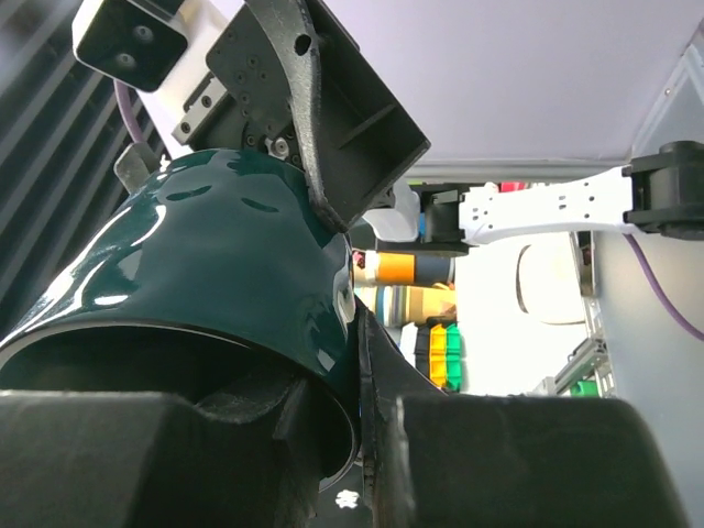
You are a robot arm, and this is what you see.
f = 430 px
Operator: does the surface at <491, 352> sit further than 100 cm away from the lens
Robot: Yes.
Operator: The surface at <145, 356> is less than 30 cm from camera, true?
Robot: Yes.
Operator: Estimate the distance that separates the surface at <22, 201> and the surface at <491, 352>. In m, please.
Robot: Around 2.317 m.
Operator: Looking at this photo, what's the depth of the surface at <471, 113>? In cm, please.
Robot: Around 72.1 cm.
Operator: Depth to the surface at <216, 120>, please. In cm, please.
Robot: Around 22.5 cm.
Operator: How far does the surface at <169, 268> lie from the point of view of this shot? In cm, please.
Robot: Around 9.9 cm.
